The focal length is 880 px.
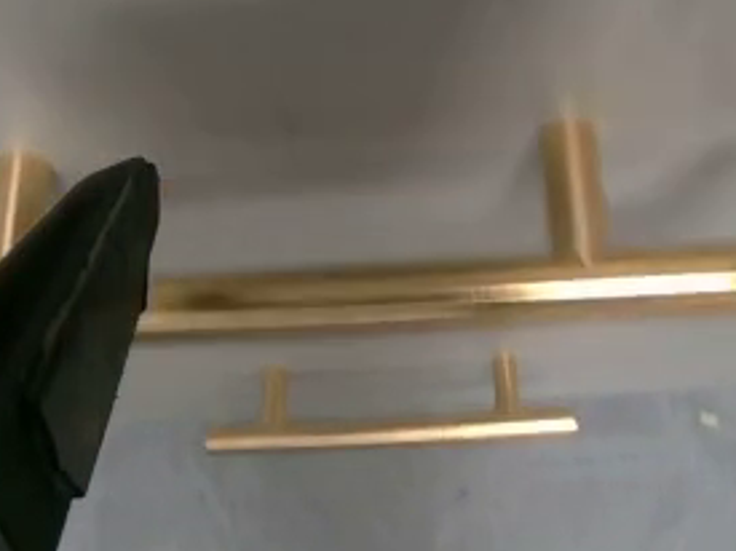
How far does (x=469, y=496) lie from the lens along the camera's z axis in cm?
58.2

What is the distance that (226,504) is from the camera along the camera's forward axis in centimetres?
60.2

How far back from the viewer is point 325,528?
0.589 metres

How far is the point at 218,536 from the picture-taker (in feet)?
1.958

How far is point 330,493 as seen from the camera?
1.950 ft

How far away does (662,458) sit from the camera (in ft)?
1.878

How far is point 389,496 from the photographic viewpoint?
588 mm
